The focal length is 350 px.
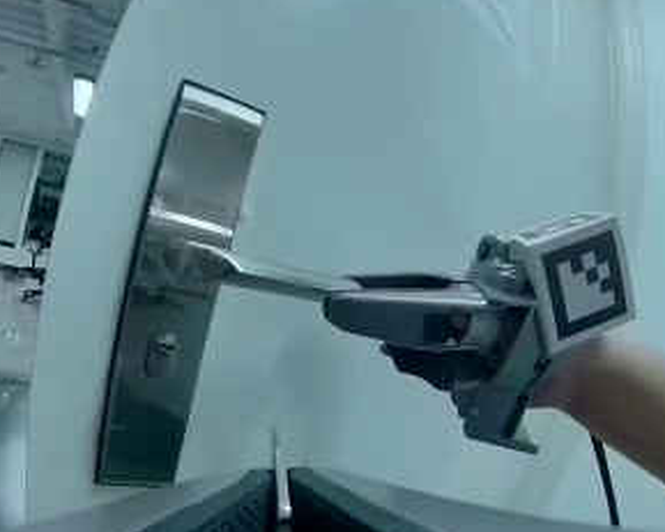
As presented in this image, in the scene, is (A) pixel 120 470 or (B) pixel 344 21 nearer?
(A) pixel 120 470

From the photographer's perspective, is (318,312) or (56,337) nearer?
(56,337)

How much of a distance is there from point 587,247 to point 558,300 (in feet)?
0.130

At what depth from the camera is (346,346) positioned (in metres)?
0.349

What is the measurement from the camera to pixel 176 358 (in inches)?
9.63

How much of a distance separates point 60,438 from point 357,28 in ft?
1.495

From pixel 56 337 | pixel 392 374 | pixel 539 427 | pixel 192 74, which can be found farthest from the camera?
pixel 539 427

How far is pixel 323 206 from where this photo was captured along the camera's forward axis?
317 millimetres

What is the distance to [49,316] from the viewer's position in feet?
0.629

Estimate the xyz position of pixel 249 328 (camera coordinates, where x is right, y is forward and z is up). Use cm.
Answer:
(-7.0, 28.6, -5.3)

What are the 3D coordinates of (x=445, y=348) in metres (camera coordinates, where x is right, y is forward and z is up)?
(0.074, 0.218, -0.052)

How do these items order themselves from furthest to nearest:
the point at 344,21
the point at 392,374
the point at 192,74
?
the point at 392,374, the point at 344,21, the point at 192,74

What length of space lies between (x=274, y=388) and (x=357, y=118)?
26.9cm

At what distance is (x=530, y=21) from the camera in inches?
20.05

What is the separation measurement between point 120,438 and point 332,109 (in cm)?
33.9

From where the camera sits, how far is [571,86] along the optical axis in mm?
597

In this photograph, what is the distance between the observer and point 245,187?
27.0cm

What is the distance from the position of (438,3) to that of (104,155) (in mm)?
422

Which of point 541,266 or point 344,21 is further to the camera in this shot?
point 344,21

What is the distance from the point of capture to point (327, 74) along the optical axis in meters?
0.308

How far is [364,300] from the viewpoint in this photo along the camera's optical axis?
224 millimetres

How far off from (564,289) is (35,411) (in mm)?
377

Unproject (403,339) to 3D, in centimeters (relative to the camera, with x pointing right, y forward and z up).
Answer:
(4.7, 22.1, -4.7)
